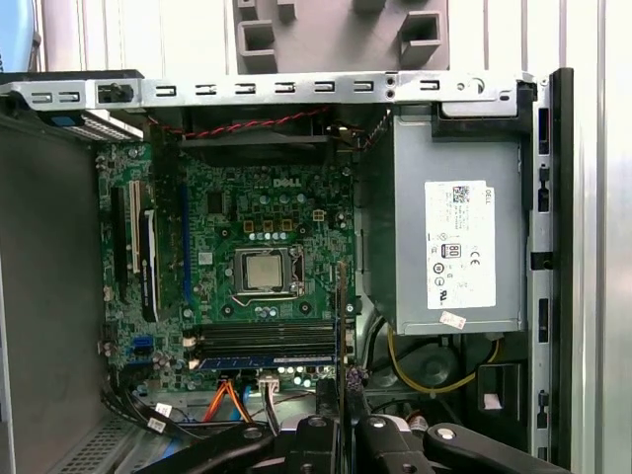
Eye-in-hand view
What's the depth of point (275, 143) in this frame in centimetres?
23.4 cm
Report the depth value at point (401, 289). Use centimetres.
23.9 cm
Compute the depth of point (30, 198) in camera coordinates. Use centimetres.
27.7 cm
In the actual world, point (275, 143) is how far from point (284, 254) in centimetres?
15.6 cm
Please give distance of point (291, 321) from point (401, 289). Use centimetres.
16.6 cm
